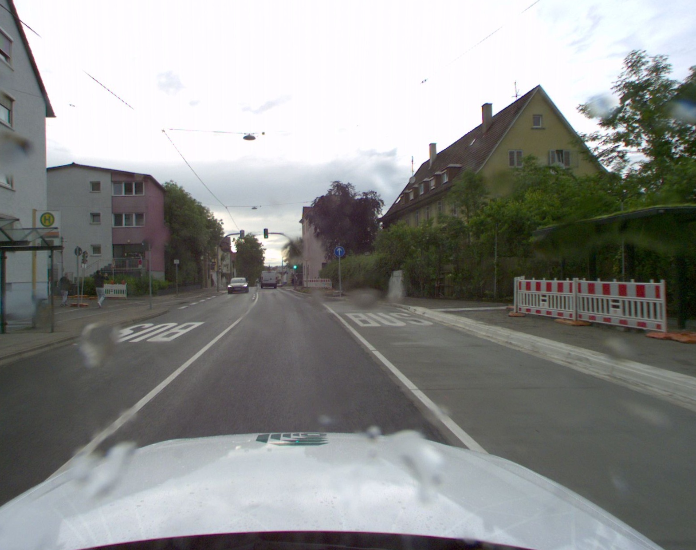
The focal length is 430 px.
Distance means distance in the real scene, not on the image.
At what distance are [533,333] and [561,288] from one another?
2584 mm

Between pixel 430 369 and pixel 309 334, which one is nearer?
pixel 430 369

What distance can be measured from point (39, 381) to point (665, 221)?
15090mm

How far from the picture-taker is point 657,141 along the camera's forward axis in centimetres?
1443

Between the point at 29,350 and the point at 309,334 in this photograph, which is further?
the point at 309,334

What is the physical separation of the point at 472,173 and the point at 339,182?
2183 centimetres

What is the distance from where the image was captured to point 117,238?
112 ft

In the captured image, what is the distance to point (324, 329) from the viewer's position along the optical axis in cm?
1158

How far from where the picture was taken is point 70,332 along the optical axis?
1019 centimetres

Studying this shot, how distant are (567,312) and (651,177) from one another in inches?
279

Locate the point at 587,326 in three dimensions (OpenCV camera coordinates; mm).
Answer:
(5262, 1148, 10611)

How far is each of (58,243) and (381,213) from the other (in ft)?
121

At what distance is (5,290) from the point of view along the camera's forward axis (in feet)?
33.9

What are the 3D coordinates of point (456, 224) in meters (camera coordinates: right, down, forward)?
(6.23, -2.97, 26.82)

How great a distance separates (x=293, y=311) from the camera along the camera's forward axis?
1704cm

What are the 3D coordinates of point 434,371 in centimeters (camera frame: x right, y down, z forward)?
(123, 142, 672)

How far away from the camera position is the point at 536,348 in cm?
869

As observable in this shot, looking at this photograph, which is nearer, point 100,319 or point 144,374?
point 144,374

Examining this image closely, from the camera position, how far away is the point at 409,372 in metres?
6.75

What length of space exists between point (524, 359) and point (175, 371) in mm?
5734

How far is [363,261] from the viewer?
29411 millimetres

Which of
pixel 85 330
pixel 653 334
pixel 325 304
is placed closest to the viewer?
pixel 653 334

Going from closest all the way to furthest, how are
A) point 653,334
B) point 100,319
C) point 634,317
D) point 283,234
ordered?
point 653,334 → point 634,317 → point 100,319 → point 283,234
